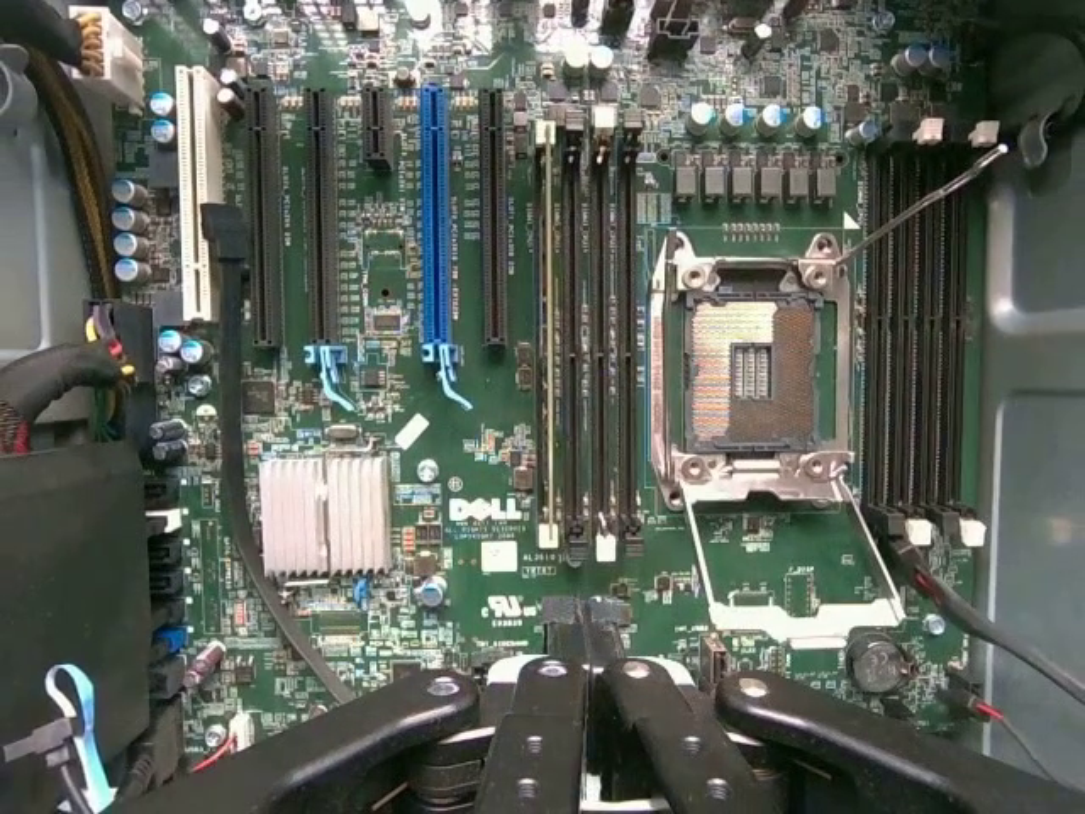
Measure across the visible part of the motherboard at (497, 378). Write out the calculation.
Real size ≈ 30.8 cm
Endpoints: (161, 378), (977, 378)
Size in the image = 977 − 161 = 816 px
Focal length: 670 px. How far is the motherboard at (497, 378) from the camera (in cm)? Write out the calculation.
Distance = focal length × real size ÷ size in the image = 670 × 30.8 ÷ 816 = 25.3 cm
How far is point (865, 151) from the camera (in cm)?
24.9
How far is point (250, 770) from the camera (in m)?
0.078
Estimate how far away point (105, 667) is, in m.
0.198
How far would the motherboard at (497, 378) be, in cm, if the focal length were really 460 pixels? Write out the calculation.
Distance = focal length × real size ÷ size in the image = 460 × 30.8 ÷ 816 = 17.4 cm
